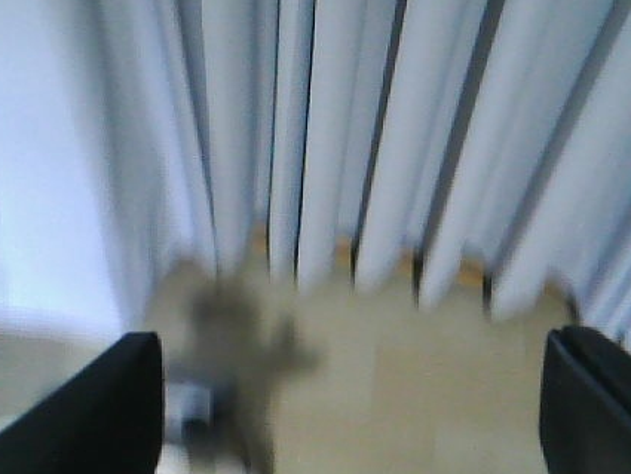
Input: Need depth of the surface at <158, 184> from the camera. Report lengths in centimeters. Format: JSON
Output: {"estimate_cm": 117.4}
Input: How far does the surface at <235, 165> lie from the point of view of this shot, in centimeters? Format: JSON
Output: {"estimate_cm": 116.2}
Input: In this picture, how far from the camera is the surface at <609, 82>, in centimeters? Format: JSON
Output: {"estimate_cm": 93.0}
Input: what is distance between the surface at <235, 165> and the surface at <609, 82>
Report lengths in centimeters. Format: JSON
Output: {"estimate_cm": 56.2}
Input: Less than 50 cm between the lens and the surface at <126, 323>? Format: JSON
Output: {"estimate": false}
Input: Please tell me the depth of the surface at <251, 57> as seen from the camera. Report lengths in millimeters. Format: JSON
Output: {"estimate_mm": 991}
